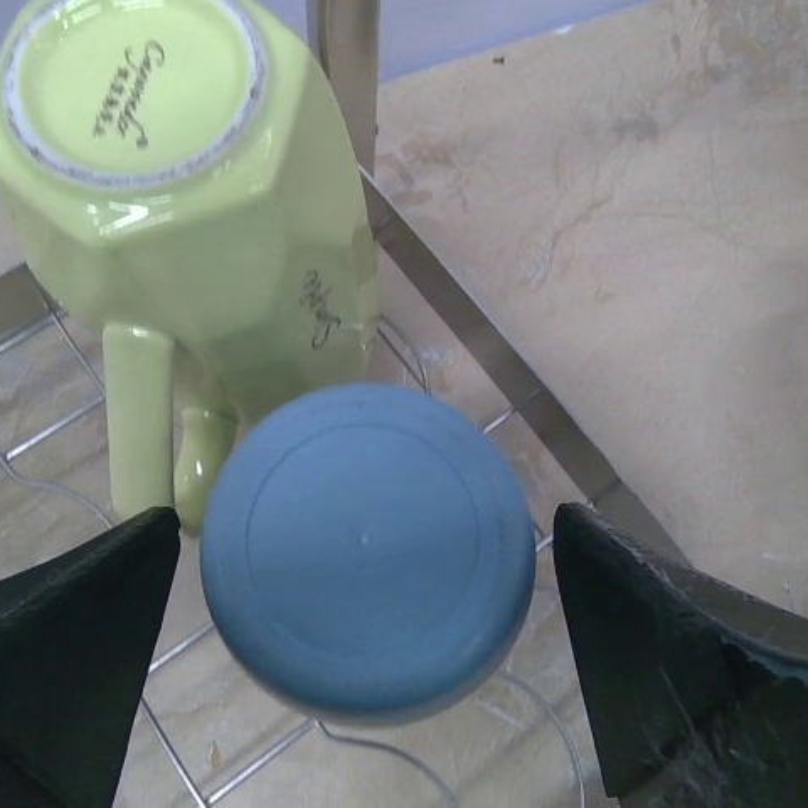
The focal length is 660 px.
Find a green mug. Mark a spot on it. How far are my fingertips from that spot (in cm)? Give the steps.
Where the fingertips would meet: pixel (364, 520), depth ≈ 14.8 cm
Green mug: pixel (162, 143), depth ≈ 11.4 cm
Ahead = object depth − fingertip depth = 11.4 − 14.8 = -3.4 cm
Right of the fingertips ≈ -3.4 cm
Down from the fingertips ≈ -7.1 cm
Straight-line distance = √(ahead² + right² + down²) = √((-3.4)² + (-3.4)² + (-7.1)²) = 8.6 cm
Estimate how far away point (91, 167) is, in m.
0.112
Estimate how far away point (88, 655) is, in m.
0.105
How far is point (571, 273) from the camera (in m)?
0.292
